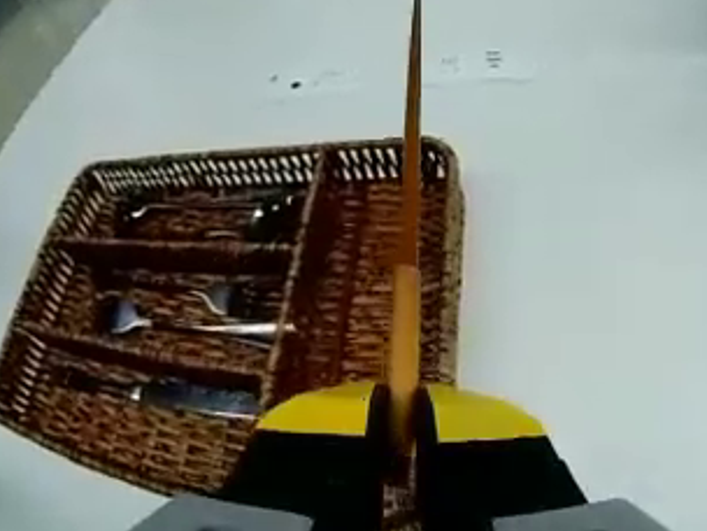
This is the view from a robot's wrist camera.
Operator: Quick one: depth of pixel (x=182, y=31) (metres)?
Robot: It's 0.614 metres away.
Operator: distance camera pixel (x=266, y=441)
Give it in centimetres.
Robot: 9.6 centimetres or so.
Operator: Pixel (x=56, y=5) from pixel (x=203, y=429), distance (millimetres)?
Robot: Approximately 4507 millimetres.
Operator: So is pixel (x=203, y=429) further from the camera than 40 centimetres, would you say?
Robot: No
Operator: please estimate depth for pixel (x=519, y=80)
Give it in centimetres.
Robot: 39.7 centimetres, roughly.
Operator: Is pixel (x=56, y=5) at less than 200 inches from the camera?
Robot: Yes
